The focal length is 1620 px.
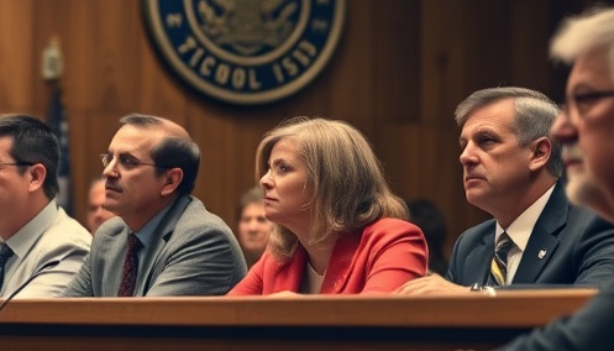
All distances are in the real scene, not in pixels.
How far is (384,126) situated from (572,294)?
662cm

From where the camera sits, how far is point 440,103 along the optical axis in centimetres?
920

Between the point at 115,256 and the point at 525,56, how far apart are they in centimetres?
480

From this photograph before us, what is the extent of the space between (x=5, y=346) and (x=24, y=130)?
1.84m

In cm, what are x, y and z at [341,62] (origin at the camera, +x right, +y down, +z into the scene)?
(19, -62, 890)

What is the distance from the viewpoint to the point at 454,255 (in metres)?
4.47

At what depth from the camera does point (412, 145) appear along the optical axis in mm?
9074

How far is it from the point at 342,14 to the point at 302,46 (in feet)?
1.02

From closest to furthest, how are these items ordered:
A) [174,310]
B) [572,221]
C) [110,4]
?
[174,310] → [572,221] → [110,4]

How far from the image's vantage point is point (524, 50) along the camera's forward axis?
9.39m

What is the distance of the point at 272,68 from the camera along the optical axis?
862 cm

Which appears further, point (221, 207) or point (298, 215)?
point (221, 207)

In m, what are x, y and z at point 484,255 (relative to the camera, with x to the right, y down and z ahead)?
(0.47, 0.21, 4.34)

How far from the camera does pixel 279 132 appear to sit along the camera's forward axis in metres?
4.75

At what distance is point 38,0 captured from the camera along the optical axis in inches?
318

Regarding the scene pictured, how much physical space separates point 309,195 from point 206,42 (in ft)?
13.4

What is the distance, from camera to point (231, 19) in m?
8.53

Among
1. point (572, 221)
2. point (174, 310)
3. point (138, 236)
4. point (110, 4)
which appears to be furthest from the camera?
point (110, 4)

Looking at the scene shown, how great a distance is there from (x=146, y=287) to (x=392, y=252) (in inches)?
38.2

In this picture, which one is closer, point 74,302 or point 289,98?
point 74,302

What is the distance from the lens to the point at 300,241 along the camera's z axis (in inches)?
182

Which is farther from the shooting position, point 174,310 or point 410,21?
point 410,21

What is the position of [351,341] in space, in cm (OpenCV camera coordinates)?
(8, 28, 275)
